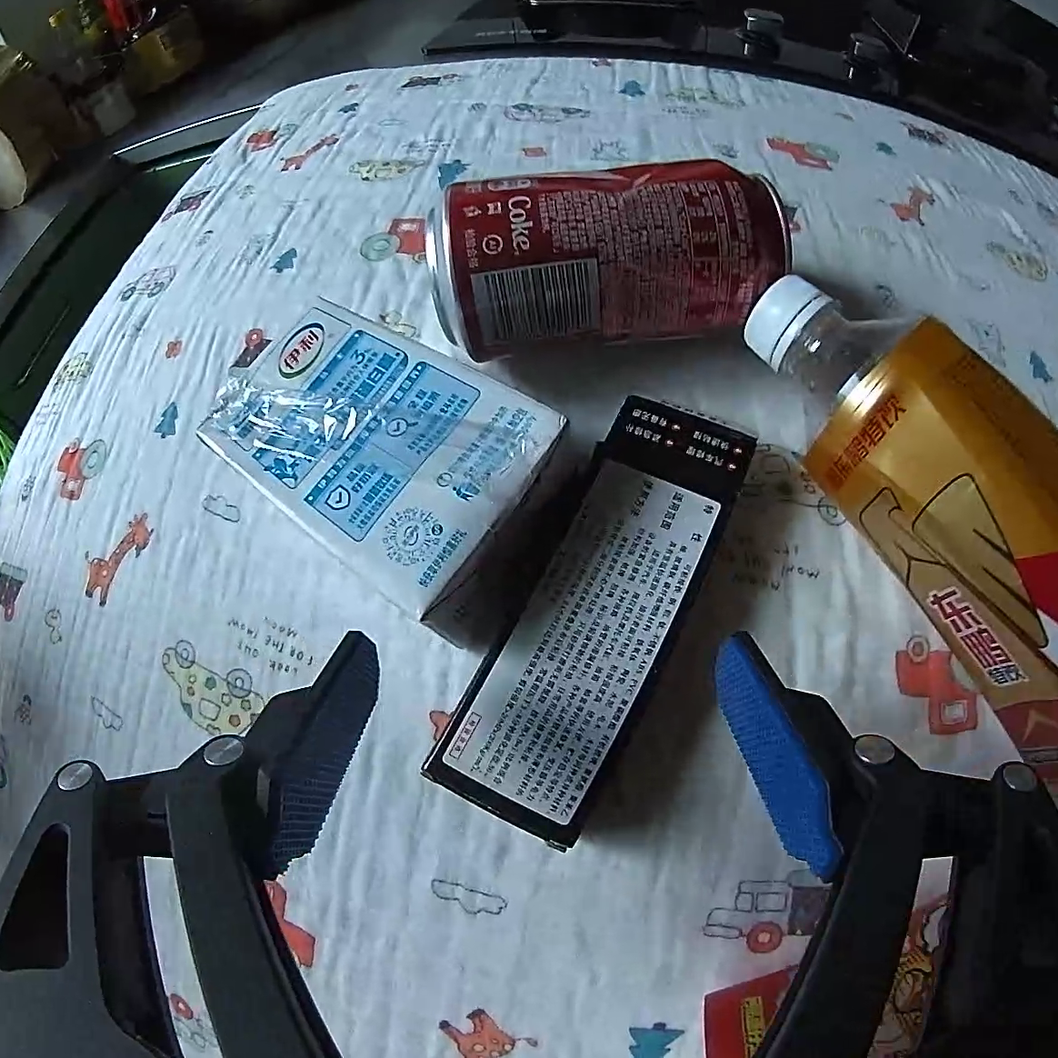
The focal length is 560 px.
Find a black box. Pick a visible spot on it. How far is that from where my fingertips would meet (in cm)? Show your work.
Where the fingertips would meet: pixel (546, 648), depth ≈ 12.9 cm
Black box: pixel (590, 650), depth ≈ 13.9 cm
Forward = object depth − fingertip depth = 13.9 − 12.9 = 1.0 cm
Right of the fingertips ≈ 1.1 cm
Down from the fingertips ≈ 0.3 cm
Distance = √(forward² + right² + down²) = √(1.0² + 1.1² + 0.3²) = 1.5 cm
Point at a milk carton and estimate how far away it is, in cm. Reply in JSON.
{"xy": [381, 459], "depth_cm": 14.4}
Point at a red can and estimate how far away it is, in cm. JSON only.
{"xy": [608, 254], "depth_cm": 15.0}
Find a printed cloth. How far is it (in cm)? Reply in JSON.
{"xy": [726, 104], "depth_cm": 28.5}
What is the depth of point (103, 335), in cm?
25.5
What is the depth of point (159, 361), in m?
0.234
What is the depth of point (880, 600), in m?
0.153
